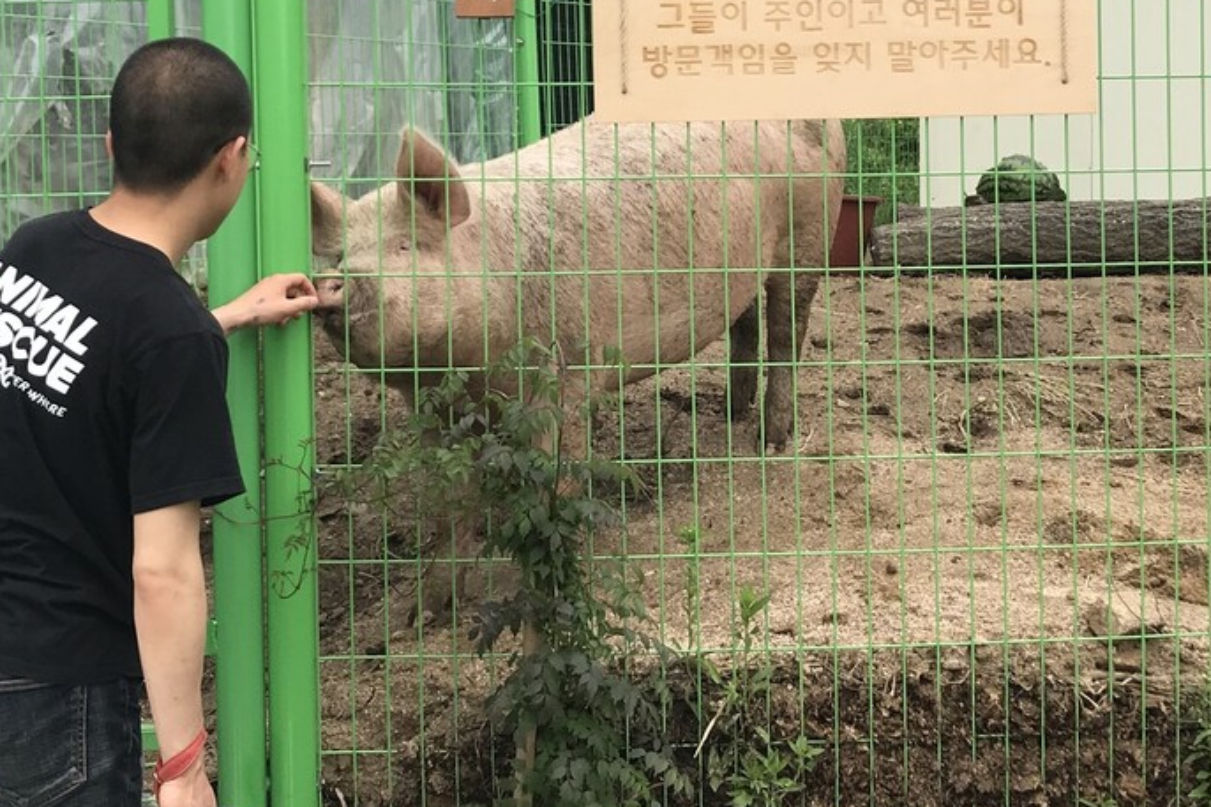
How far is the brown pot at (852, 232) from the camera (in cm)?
795.3
